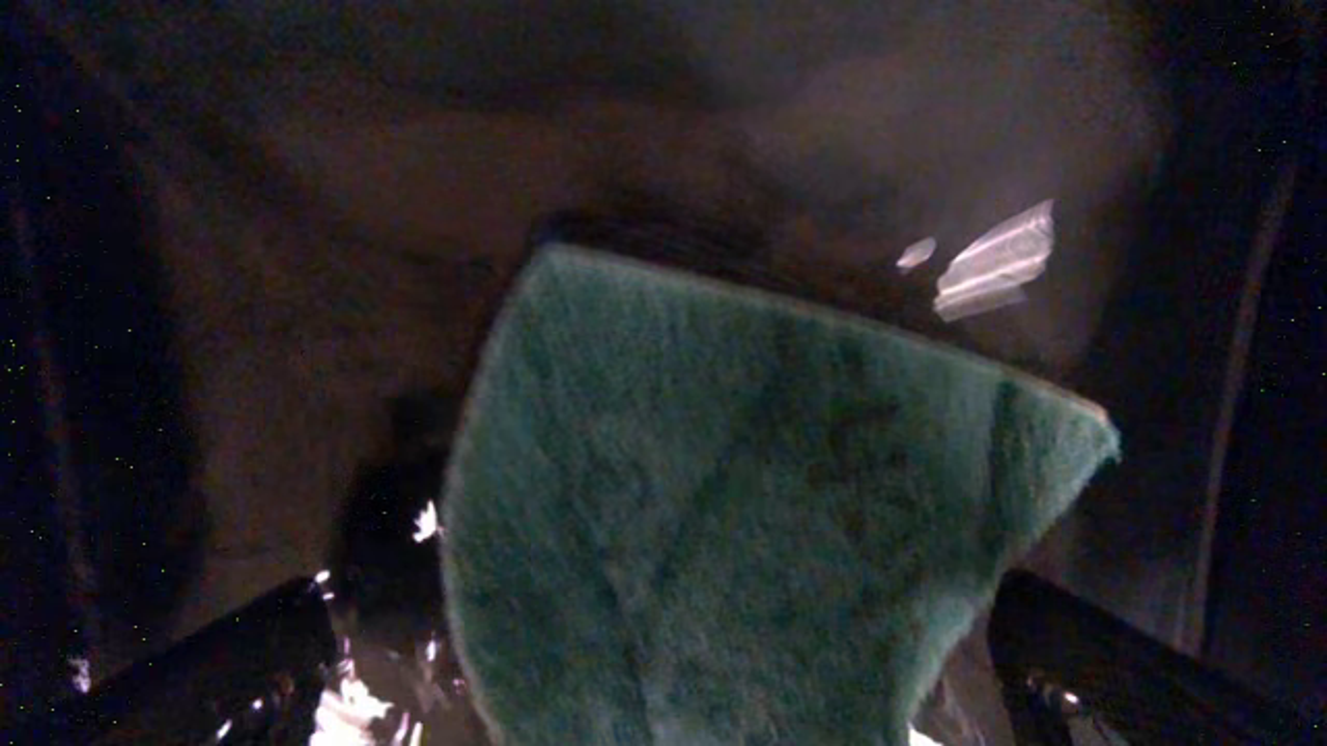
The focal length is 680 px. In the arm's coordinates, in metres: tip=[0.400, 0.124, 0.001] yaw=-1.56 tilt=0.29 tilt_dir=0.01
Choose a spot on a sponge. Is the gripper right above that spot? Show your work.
Sponge: at (757, 479)
Where the gripper would land: (658, 612)
Offset right in the picture: about 0.012 m
Offset up in the picture: about 0.022 m
Picture right, in the arm's axes = (cos(yaw), sin(yaw)) = (cos(-1.56), sin(-1.56)) = (0.011, -1.000)
Picture up, in the arm's axes = (-sin(yaw), cos(yaw)) = (1.000, 0.011)
Move = offset right * picture right + offset up * picture up = 0.012 * (0.011, -1.000) + 0.022 * (1.000, 0.011) = (0.022, -0.012) m
Goal = tip + move = (0.400, 0.124) + (0.022, -0.012) = (0.422, 0.112) m
Distance to move = sqrt(0.022^2 + (-0.012)^2) = 0.025 m
Lined up (within 0.02 m)? 0.025 >= 0.02, so no
